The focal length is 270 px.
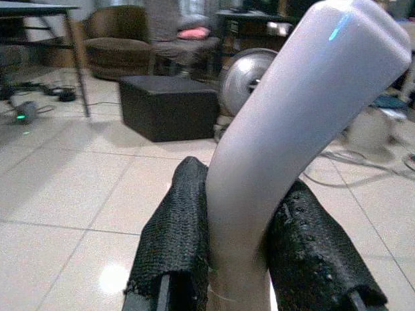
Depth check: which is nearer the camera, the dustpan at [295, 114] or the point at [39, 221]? The dustpan at [295, 114].
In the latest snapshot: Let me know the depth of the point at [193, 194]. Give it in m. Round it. About 0.07 m.
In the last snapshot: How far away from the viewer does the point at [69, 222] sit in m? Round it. About 0.90 m.
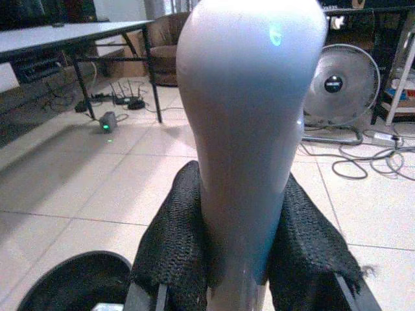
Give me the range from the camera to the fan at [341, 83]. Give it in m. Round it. About 1.30 m.
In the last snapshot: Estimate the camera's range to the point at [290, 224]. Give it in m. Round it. About 0.06 m.
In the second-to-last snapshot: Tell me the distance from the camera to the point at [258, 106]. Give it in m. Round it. About 0.07 m.
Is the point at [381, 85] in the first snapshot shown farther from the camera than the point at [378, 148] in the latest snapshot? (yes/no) No.
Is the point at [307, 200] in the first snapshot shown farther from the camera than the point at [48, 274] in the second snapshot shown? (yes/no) No.
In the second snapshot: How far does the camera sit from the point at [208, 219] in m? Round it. About 0.06 m.
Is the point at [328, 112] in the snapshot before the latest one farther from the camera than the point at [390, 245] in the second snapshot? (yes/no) No.
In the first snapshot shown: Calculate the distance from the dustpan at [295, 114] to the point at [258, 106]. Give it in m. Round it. About 0.01 m.
